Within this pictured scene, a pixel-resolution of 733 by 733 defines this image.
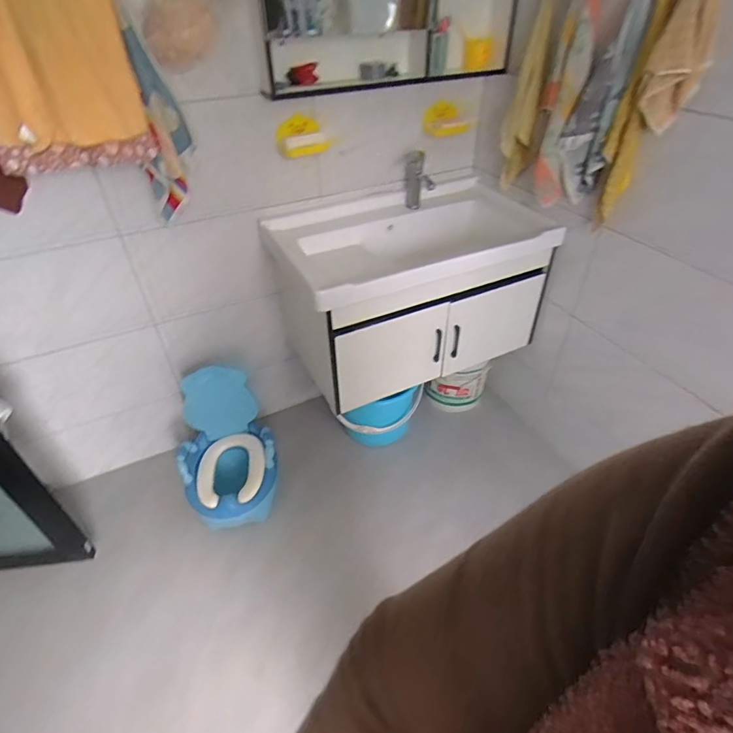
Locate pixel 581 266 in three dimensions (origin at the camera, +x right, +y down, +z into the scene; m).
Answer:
(0.644, -0.300, 1.367)

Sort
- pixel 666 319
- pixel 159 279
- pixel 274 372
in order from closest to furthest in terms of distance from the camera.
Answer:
pixel 666 319 → pixel 159 279 → pixel 274 372

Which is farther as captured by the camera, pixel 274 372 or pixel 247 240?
pixel 274 372

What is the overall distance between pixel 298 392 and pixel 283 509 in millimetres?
454

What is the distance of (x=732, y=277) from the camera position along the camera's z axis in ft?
3.257

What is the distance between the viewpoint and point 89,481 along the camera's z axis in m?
1.576

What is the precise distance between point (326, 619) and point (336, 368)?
32.77 inches

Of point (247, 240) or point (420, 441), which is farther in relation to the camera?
point (420, 441)

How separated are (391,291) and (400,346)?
0.733ft

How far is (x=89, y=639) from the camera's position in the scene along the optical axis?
1283 millimetres

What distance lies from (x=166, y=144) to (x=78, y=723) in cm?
147.1

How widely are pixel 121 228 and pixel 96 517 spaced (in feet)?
3.053

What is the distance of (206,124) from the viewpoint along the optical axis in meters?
1.303

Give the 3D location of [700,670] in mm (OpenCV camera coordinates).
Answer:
(81, 73, 110)

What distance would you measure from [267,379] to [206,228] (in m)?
0.634

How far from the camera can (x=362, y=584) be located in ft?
5.120

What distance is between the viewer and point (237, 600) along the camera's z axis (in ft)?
4.863

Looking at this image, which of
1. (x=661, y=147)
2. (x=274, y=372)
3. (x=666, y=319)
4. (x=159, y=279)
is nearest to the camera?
(x=661, y=147)

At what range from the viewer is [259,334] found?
5.537 feet

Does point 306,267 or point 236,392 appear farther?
point 236,392

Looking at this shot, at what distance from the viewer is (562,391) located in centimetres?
158.9

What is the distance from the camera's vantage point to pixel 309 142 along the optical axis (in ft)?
4.349

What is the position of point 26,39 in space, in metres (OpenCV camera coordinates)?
(-0.612, -0.588, 0.822)
